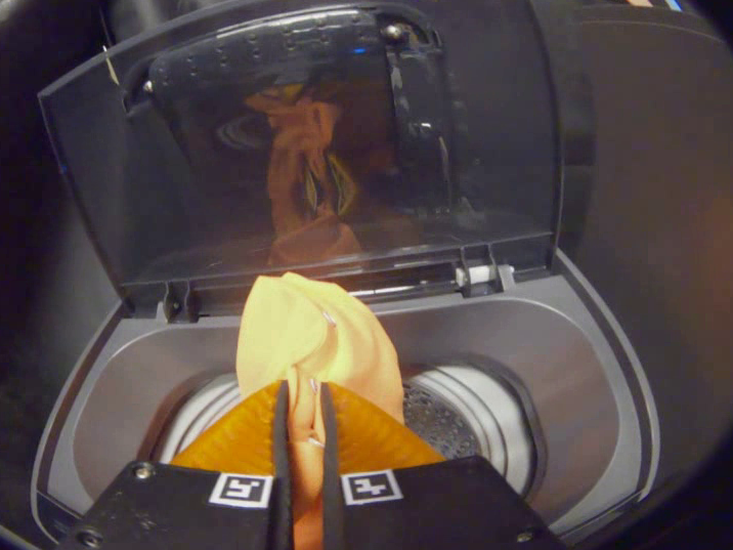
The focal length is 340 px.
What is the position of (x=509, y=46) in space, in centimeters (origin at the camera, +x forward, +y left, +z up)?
(14.2, -9.5, 15.2)

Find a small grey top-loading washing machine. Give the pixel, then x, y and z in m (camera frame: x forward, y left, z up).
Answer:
(570, 383), at (0.170, -0.130, -0.078)

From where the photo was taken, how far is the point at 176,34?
118mm

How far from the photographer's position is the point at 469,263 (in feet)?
0.714

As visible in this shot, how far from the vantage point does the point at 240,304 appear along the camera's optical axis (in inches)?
9.05

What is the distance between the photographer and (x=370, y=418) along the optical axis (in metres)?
0.108

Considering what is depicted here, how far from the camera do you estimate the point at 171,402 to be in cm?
21.6

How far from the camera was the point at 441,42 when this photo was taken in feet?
0.463

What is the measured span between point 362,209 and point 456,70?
11.4cm

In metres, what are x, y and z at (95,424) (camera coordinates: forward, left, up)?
(0.148, 0.173, -0.123)

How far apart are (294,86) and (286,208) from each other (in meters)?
0.085

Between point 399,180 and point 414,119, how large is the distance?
4.3 cm

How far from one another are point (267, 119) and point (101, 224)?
6.06 inches

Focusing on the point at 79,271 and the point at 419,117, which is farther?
the point at 79,271

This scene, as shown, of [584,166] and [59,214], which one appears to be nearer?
[59,214]

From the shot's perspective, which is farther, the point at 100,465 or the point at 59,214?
the point at 59,214

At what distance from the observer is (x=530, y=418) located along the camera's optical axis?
19.5 centimetres

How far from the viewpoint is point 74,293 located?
233 mm
